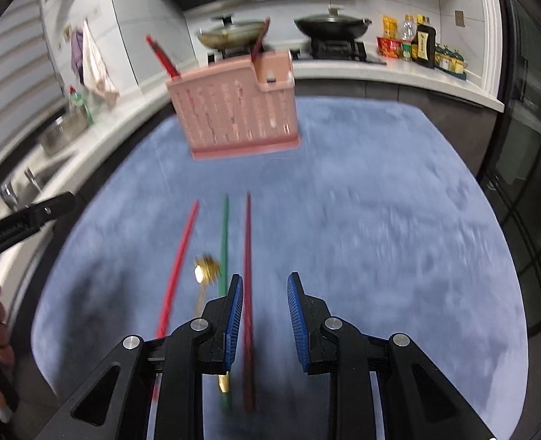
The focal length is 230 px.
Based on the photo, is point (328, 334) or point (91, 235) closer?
point (328, 334)

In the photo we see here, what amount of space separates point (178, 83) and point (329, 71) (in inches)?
20.41

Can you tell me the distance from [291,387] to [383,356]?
0.113m

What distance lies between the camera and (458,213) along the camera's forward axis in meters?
0.216

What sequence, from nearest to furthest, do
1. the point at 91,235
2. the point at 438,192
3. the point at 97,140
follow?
1. the point at 438,192
2. the point at 91,235
3. the point at 97,140

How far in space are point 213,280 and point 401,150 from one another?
13.16 inches

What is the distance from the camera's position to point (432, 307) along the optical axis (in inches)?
6.12

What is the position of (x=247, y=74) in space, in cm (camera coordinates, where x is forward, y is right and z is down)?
(25.3, -2.9, -19.2)

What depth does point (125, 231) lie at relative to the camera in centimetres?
27.9

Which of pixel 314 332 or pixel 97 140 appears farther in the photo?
pixel 97 140

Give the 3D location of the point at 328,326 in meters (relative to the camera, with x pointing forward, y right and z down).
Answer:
(0.074, 0.022, 0.039)

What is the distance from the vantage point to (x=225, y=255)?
0.750ft

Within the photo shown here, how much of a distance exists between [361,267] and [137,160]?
0.465 metres

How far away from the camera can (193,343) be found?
0.065 meters

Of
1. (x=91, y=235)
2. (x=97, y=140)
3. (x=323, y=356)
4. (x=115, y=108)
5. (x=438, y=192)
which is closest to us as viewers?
(x=323, y=356)

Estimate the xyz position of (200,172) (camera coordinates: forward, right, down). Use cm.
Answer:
(33.9, -11.0, -7.5)

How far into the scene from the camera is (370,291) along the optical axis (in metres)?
0.181

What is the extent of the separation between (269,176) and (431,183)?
0.232 meters

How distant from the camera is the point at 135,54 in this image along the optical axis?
0.587 meters

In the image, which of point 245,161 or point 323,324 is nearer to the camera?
point 323,324

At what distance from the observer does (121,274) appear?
230mm

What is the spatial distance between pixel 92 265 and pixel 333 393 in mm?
339

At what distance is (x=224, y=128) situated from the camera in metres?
0.318
